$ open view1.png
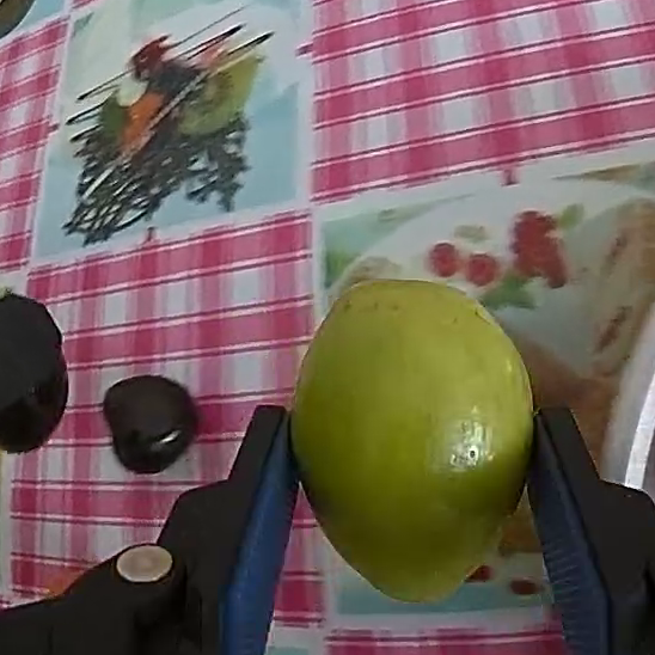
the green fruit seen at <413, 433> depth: 10.3 cm
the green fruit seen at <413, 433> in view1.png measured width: 3.8 cm
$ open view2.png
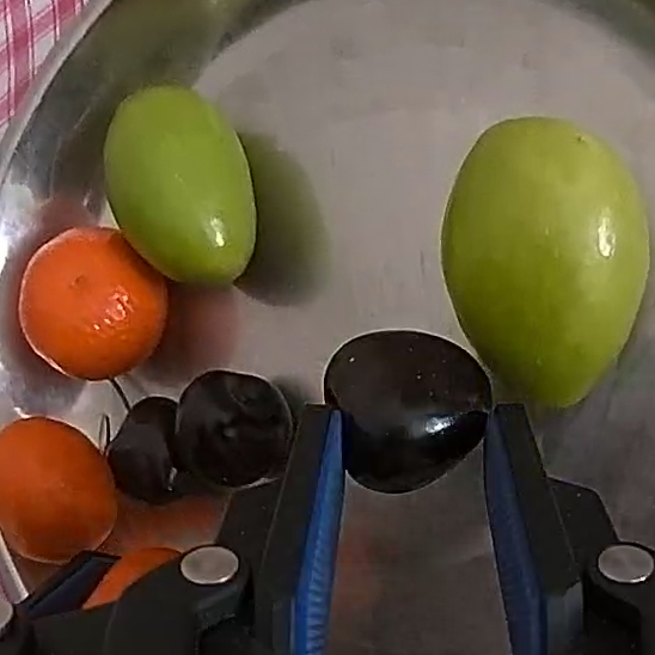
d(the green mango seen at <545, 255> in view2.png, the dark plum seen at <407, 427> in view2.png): 3.8 cm
